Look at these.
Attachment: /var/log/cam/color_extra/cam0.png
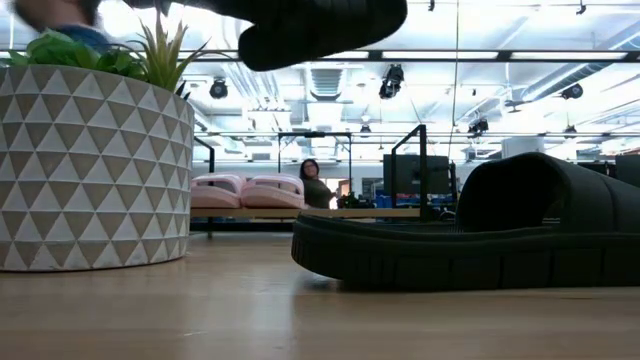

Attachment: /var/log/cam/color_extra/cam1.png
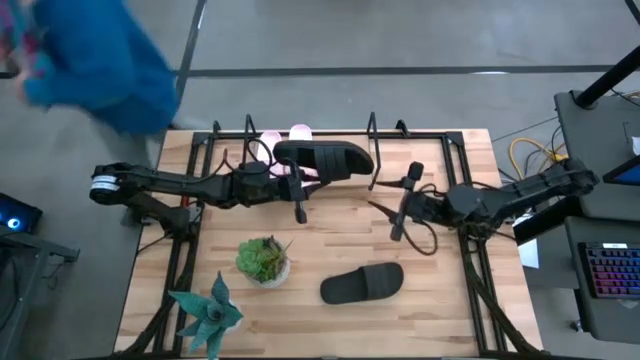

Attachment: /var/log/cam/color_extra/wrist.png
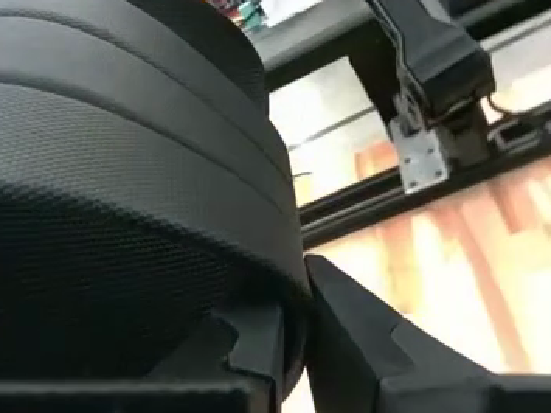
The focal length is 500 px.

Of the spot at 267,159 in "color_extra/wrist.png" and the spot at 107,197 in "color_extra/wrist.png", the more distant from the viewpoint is the spot at 267,159 in "color_extra/wrist.png".
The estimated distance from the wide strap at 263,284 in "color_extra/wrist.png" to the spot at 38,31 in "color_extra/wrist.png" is 6.2 cm.
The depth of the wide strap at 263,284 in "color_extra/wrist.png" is 8.8 cm.
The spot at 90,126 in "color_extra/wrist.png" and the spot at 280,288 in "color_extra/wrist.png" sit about 4.0 cm from each other.
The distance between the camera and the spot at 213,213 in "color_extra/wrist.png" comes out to 8.1 cm.
